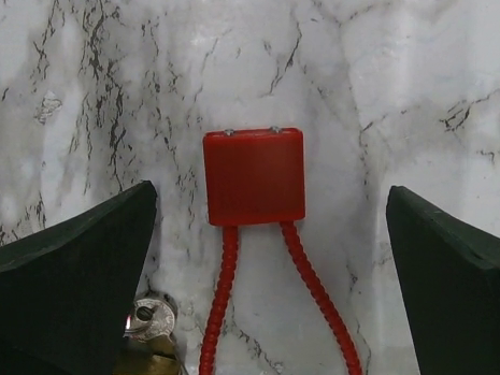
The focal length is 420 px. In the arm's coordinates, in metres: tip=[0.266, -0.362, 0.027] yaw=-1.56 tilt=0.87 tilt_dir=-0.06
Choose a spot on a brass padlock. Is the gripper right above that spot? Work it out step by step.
Brass padlock: at (148, 365)
Where the gripper would land: (270, 197)
Gap right in the picture ≈ -0.045 m
Gap up in the picture ≈ -0.060 m
Picture right, in the arm's axes = (cos(yaw), sin(yaw)) = (cos(-1.56), sin(-1.56)) = (0.011, -1.000)
Picture up, in the arm's axes = (-sin(yaw), cos(yaw)) = (1.000, 0.011)
Move = gap right × picture right + gap up × picture up = -0.045 × (0.011, -1.000) + (-0.060) × (1.000, 0.011) = (-0.060, 0.044) m
New position = tip + move = (0.266, -0.362) + (-0.060, 0.044) = (0.206, -0.318) m
Distance to move = √((-0.060)² + 0.044²) = 0.074 m
Lined up (within 0.02 m)? 0.074 ≥ 0.02, so no
